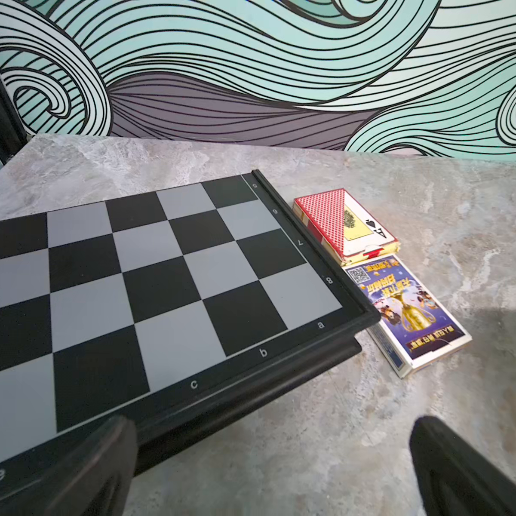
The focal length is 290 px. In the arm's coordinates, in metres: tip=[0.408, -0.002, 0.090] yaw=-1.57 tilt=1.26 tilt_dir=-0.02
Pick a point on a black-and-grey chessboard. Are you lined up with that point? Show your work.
Black-and-grey chessboard: at (89, 290)
Going straight down, the gripper lands at: (261, 483)
Offset right in the image ≈ -0.112 m
Offset up in the image ≈ 0.084 m
Image right, in the arm's axes = (cos(yaw), sin(yaw)) = (cos(-1.57), sin(-1.57)) = (0.001, -1.000)
Image up, in the arm's axes = (-sin(yaw), cos(yaw)) = (1.000, 0.001)
Move = offset right × image right + offset up × image up = -0.112 × (0.001, -1.000) + 0.084 × (1.000, 0.001) = (0.084, 0.112) m
New position = tip + move = (0.408, -0.002) + (0.084, 0.112) = (0.492, 0.110) m
Distance to move = √(0.084² + 0.112²) = 0.140 m
Lined up (within 0.02 m)? 0.140 ≥ 0.02, so no
